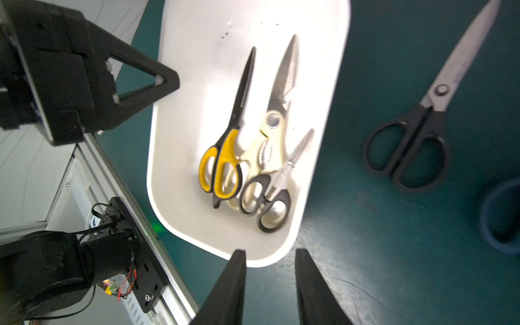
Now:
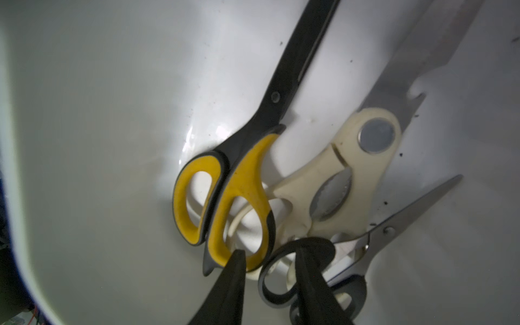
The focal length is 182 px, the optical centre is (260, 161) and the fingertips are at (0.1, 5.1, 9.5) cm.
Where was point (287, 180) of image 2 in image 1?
[246, 151]
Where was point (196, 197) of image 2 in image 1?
[208, 170]
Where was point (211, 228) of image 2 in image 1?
[215, 180]
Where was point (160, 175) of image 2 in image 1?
[192, 163]
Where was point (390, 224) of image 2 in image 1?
[290, 160]
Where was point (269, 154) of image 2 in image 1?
[236, 141]
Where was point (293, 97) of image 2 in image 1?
[241, 113]
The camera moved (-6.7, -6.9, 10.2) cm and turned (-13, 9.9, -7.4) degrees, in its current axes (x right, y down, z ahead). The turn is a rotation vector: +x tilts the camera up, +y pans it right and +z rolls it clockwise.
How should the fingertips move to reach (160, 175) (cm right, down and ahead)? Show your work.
In image 1: (192, 163)
Lens distortion: small
Corrected for the turn = (192, 163) rotated by (13, -9.9, 7.4) degrees = (154, 107)
Shift in y = 107 − 175 = -68 px
Pixels from centre = 107 − 161 = -54 px
Depth = (focal length × move down − pixels from centre × move ahead) / shift = (182 × (-6.9) − (-54) × 10.2) / (-68) = (-1255.8 − (-550.8)) / (-68) = -705 / (-68) = 10.4 cm
Right of the camera = (x − centre x) × depth / focal length = (160 − 260) × 10.4 / 182 = -5.7 cm
Down from the camera = (y − centre y) × depth / focal length = (175 − 161) × 10.4 / 182 = 0.8 cm
From the fingertips = (right, down, depth) − fingertips = (-5.7, 0.8, 10.4) − (0.1, 5.1, 9.5) = (-5.8, -4.3, 0.9) cm
Between the fingers? no
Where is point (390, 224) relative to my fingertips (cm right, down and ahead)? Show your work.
In image 1: (290, 160)
Lens distortion: small
Corrected for the turn = (290, 160) rotated by (13, -9.9, 7.4) degrees = (261, 120)
Shift in x = 261 − 390 = -129 px
Pixels from centre = 261 − 260 = 1 px
Depth = (focal length × move right − pixels from centre × move ahead) / shift = (182 × (-6.7) − 1 × 10.2) / (-129) = (-1219.4 − 10.2) / (-129) = -1229.6 / (-129) = 9.5 cm
Right of the camera ≈ 6.8 cm
Down from the camera ≈ 3.1 cm
From the fingertips = (right, down, depth) − fingertips = (6.8, 3.1, 9.5) − (0.1, 5.1, 9.5) = (6.7, -2.0, 0.0) cm
Between the fingers? no
